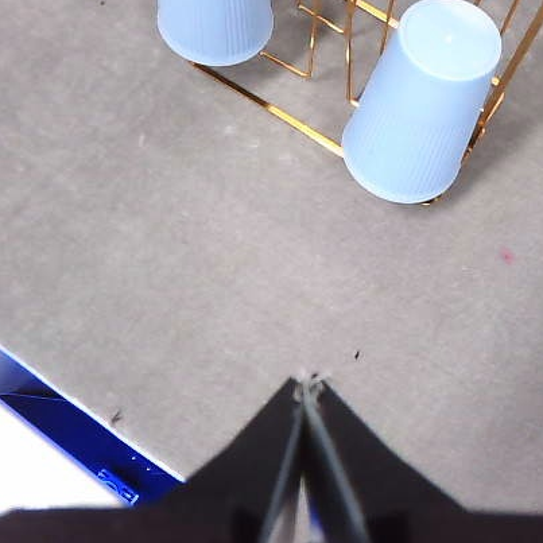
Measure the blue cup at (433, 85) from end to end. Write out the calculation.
Actual size ≈ 12.7 cm
Edges: (378, 196), (473, 6)
Apparent size = √((473 − 378)² + (196 − 6)²) = 212 px
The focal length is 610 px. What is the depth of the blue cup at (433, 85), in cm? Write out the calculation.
Distance from the camera = focal length × actual size ÷ apparent size = 610 × 12.7 ÷ 212 = 36.5 cm
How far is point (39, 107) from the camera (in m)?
0.454
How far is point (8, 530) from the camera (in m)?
0.054
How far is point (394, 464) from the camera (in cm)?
9.3
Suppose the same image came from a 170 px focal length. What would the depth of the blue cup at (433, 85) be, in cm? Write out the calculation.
Distance from the camera = focal length × actual size ÷ apparent size = 170 × 12.7 ÷ 212 = 10.2 cm
